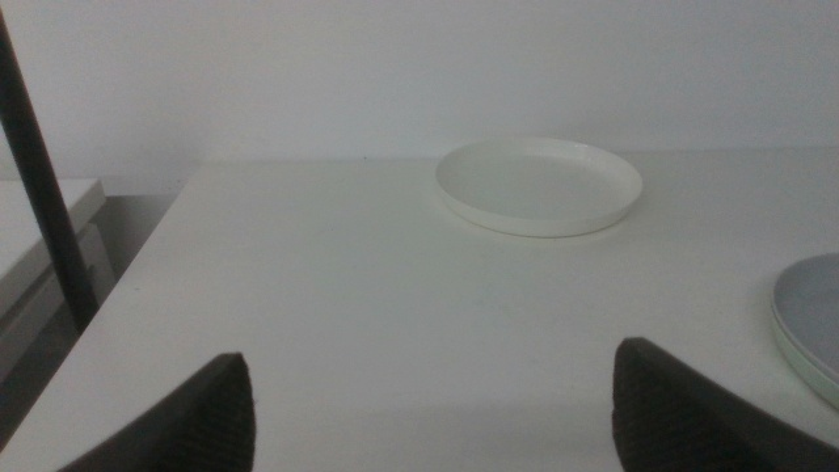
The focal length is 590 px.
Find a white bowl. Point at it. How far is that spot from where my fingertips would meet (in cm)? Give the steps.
Where the fingertips would meet: at (444, 381), depth ≈ 11.9 cm
White bowl: at (539, 186), depth ≈ 56.0 cm
Ahead = object depth − fingertip depth = 56.0 − 11.9 = 44.1 cm
Right of the fingertips ≈ 10.3 cm
Down from the fingertips ≈ -7.8 cm
Total distance = √(ahead² + right² + down²) = √(44.1² + 10.3² + (-7.8)²) = 46.0 cm
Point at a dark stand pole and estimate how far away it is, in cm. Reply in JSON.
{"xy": [39, 171], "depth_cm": 39.8}
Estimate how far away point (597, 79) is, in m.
0.602
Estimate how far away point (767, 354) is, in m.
0.356
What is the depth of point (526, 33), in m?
0.579
